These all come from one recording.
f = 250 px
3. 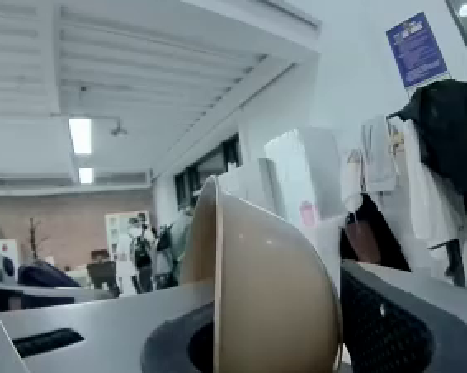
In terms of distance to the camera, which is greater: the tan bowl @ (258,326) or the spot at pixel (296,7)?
The spot at pixel (296,7).

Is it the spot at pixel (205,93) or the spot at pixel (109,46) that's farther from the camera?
The spot at pixel (205,93).

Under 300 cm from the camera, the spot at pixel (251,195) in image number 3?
Yes.

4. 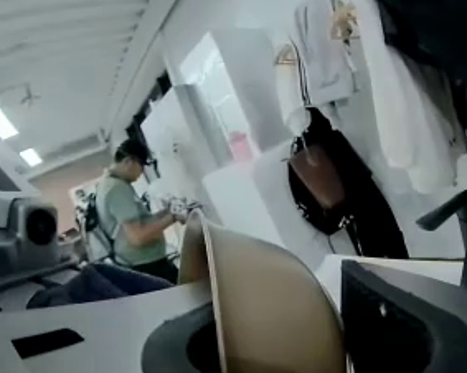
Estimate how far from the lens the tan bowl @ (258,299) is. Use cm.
Approximately 9 cm.

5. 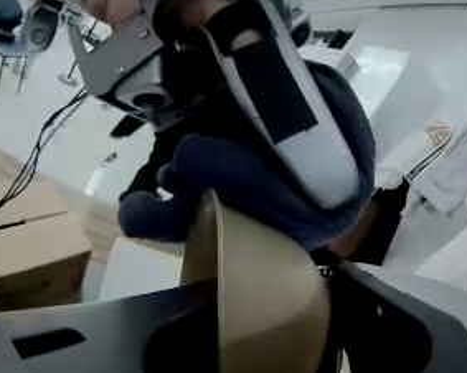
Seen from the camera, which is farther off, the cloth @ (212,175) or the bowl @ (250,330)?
The cloth.

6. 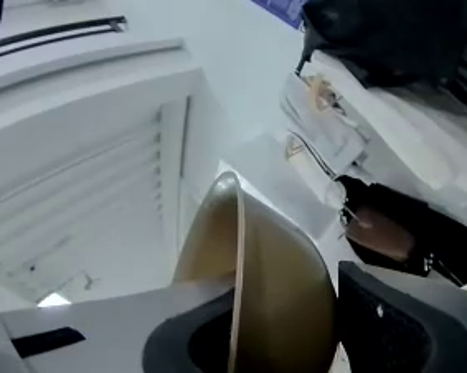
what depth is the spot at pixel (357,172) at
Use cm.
Approximately 87 cm.

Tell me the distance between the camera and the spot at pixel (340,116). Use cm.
Approximately 77 cm.

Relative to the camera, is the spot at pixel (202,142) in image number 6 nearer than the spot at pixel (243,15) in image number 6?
No.

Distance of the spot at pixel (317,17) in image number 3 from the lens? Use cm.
Approximately 172 cm.

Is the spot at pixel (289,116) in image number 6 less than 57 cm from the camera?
No.

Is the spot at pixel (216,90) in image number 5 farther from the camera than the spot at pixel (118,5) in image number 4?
No.

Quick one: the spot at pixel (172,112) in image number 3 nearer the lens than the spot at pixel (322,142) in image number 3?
No.

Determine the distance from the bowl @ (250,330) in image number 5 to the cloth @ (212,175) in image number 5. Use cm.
Approximately 6 cm.

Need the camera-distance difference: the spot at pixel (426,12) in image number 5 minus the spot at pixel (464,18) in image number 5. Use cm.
Approximately 29 cm.

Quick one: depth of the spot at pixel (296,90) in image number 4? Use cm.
Approximately 89 cm.

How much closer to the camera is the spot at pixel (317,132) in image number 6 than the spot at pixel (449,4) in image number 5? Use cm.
14 cm.

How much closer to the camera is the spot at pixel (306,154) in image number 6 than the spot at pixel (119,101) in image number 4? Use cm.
288 cm.

